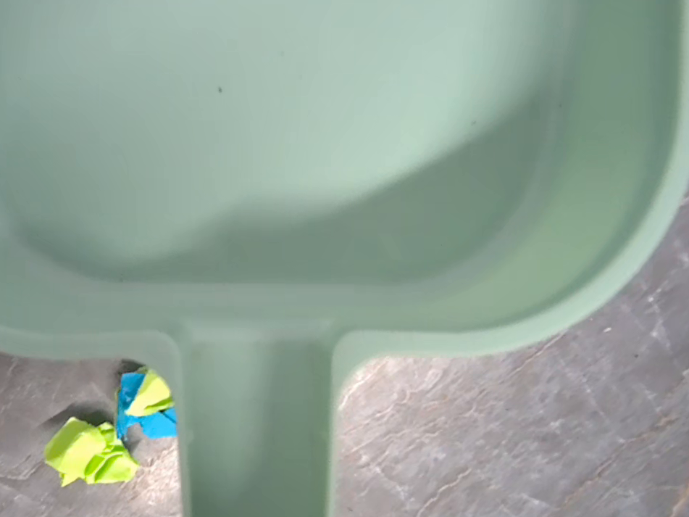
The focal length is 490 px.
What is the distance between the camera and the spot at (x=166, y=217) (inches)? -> 4.1 inches
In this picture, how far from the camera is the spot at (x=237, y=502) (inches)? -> 2.9 inches
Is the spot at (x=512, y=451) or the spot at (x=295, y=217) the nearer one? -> the spot at (x=295, y=217)
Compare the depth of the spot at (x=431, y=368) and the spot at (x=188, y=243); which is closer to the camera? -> the spot at (x=188, y=243)
